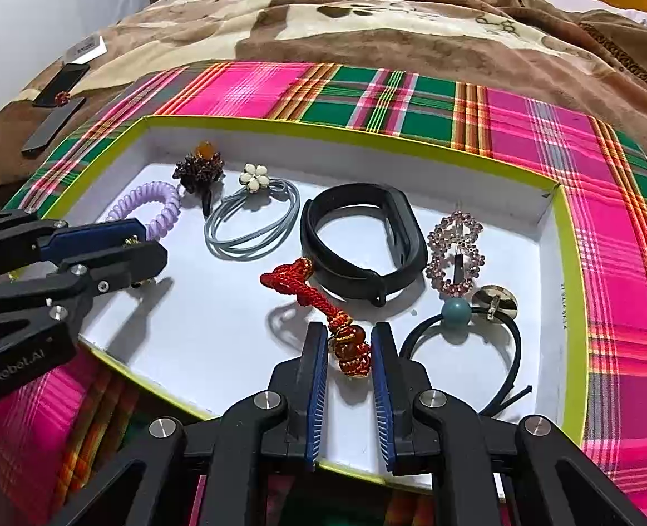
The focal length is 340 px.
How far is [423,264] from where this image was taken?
14.1 cm

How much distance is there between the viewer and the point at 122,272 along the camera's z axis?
12.8 centimetres

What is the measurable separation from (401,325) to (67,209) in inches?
8.27

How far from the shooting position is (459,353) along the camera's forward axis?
0.131m

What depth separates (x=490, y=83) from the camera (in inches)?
15.95

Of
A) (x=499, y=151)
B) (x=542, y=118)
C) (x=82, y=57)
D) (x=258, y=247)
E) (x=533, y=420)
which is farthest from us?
(x=82, y=57)

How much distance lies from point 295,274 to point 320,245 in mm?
19

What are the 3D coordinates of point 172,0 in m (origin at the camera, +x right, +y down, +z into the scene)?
(-0.579, -0.946, 0.887)

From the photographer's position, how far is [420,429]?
0.068 m

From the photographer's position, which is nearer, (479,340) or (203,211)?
(479,340)

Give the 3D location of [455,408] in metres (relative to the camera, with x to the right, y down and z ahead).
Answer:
(0.030, 0.034, 0.069)

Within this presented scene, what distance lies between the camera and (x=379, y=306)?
0.147m

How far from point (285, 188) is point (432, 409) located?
0.485ft

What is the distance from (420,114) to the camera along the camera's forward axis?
0.783 ft

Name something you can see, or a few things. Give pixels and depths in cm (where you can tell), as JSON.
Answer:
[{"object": "rhinestone clip", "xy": [457, 259], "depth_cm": 14.5}, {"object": "teal bead", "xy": [460, 320], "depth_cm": 13.1}, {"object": "brown blanket", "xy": [404, 14], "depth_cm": 57.4}, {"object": "black band", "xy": [365, 242]}, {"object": "red knotted cord charm", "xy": [326, 309]}, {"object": "grey flower tie", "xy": [254, 220]}]

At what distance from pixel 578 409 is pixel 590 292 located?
87mm

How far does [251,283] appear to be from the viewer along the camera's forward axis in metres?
0.160

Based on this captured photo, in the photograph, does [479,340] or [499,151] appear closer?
[479,340]
